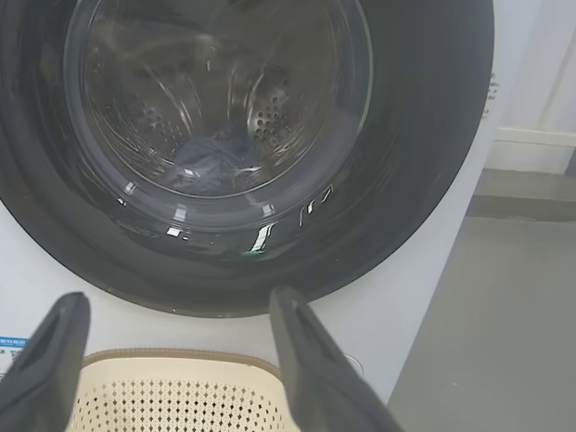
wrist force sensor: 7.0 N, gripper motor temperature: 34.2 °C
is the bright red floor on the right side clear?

the floor on the right is actually grey, not bright red, and it looks clear.

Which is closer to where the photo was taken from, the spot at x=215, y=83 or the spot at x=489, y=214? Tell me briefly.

the spot at x=215, y=83

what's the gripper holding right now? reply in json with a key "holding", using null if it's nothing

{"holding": null}

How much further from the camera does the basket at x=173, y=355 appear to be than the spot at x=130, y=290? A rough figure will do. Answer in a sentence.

The gap is 84 mm.

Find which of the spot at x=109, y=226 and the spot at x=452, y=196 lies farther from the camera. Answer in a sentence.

The spot at x=452, y=196 is further away.

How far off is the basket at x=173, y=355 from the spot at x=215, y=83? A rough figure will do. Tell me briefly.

About 334 mm apart.

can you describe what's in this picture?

a two-fingered gripper is in front of a white washing machine with a round dark door, with a cream perforated basket below it and a grey floor to the right.

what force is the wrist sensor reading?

7.0 N

